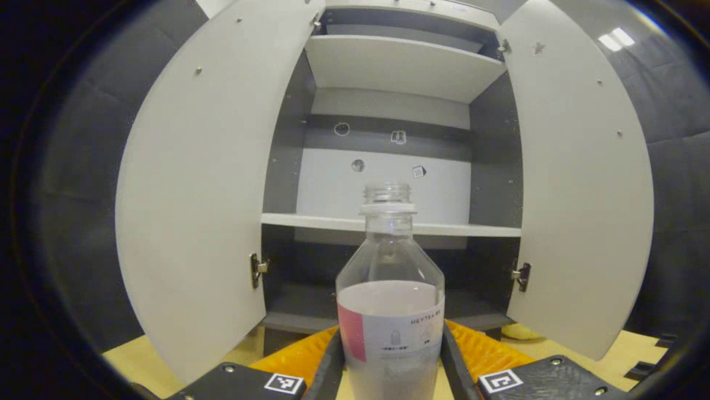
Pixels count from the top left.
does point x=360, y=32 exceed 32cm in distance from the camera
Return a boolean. true
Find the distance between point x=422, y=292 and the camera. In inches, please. 3.9in from the camera.
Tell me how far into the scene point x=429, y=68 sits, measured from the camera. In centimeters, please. Its depth is about 50.7cm.
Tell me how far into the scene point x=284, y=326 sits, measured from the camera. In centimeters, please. 33.3cm or so.
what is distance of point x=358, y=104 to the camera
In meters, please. Roughly 0.661m from the viewpoint.
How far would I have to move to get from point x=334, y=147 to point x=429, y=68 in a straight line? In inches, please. It's about 14.4in.
